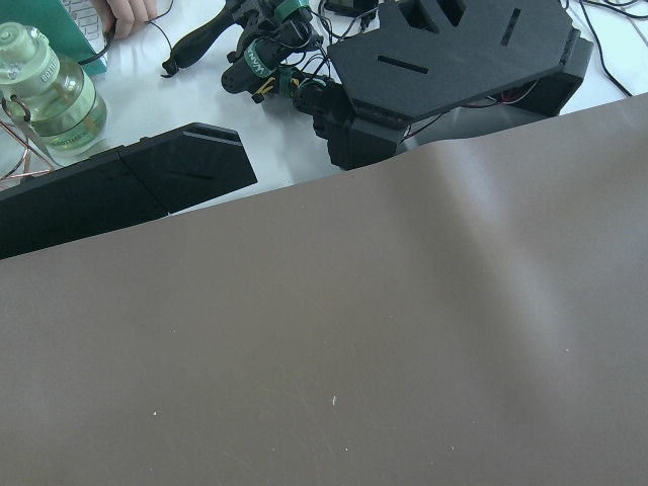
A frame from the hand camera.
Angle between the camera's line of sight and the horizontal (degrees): 67
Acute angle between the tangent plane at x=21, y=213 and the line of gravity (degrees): 3
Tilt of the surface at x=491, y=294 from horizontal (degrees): 0
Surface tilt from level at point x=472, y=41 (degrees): 1
